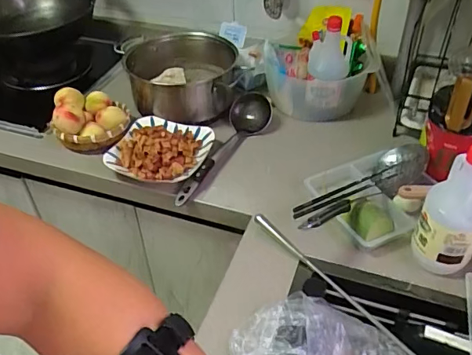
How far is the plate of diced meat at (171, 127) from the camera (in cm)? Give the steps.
Edges: (102, 161), (214, 132)
True size ~ 23.1 cm
Size in pixels = sqrt((214 - 102)**2 + (161 - 132)**2) = 116 px
Focal length ~ 460 px
Depth = focal length * true size / size in pixels = 460 * 23.1 / 116 = 91.6 cm
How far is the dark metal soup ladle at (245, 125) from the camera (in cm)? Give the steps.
Edges: (174, 199), (272, 108)
True size ~ 27.6 cm
Size in pixels = sqrt((272 - 174)**2 + (199 - 108)**2) = 134 px
Depth = focal length * true size / size in pixels = 460 * 27.6 / 134 = 94.7 cm
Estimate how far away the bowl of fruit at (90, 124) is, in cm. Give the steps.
Edges: (50, 120), (131, 120)
True size ~ 17.1 cm
Size in pixels = 131 - 50 = 81 px
Depth = focal length * true size / size in pixels = 460 * 17.1 / 81 = 97.1 cm
